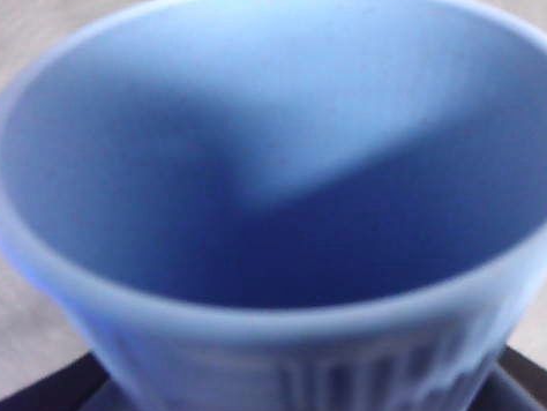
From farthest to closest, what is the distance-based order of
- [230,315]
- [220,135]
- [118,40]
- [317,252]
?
[317,252]
[220,135]
[118,40]
[230,315]

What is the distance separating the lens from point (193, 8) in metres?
0.101

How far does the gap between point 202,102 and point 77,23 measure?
0.108m

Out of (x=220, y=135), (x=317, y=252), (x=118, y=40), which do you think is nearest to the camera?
(x=118, y=40)

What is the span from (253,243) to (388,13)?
64 mm

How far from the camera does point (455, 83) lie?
0.098 meters

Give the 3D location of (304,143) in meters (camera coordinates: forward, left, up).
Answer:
(0.120, -0.007, 0.014)

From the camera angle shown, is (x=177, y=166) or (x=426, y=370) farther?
(x=177, y=166)

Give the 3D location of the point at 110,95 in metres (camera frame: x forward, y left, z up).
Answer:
(0.097, 0.029, 0.020)

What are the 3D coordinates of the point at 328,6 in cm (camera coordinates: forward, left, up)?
(10.3, -1.1, 3.9)

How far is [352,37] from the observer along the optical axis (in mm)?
105

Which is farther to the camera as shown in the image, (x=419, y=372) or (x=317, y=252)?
(x=317, y=252)

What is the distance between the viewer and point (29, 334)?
0.196 metres

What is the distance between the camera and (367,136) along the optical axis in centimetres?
11.5

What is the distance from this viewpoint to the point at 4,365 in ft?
0.629

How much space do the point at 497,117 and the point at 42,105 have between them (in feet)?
0.249

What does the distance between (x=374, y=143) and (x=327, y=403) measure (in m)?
0.066

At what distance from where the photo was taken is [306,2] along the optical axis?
0.103 metres

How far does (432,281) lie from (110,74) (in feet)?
0.278

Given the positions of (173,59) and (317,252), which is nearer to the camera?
(173,59)

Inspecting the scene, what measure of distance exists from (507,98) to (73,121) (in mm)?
74

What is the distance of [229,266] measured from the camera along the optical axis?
5.31 inches

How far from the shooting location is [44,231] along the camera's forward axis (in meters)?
0.079
